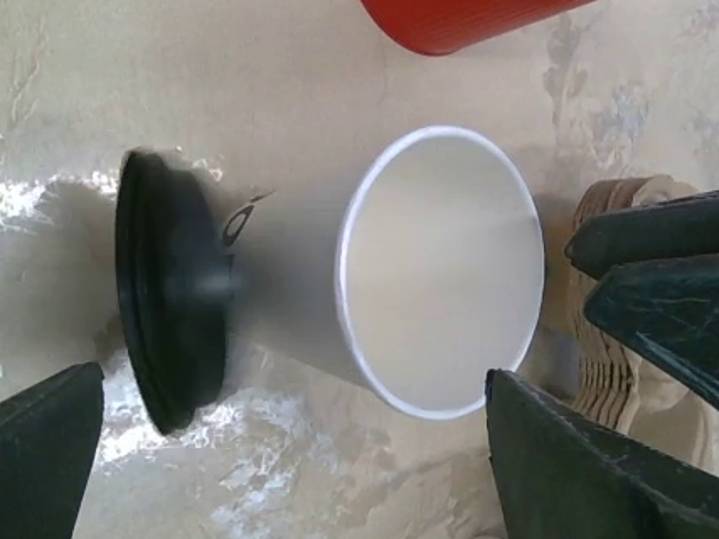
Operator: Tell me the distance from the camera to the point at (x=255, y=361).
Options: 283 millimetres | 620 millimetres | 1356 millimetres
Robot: 283 millimetres
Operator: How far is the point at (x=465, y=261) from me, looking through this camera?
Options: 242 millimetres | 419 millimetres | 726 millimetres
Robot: 242 millimetres
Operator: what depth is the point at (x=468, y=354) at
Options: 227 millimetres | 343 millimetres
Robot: 227 millimetres
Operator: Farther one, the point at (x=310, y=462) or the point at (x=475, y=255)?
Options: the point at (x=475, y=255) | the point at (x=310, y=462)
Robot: the point at (x=310, y=462)
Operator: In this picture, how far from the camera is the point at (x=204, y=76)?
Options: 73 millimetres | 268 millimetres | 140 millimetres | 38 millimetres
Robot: 268 millimetres
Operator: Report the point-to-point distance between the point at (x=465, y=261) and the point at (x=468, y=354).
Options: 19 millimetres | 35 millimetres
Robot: 35 millimetres
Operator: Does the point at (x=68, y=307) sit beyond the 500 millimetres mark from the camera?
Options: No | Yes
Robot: No
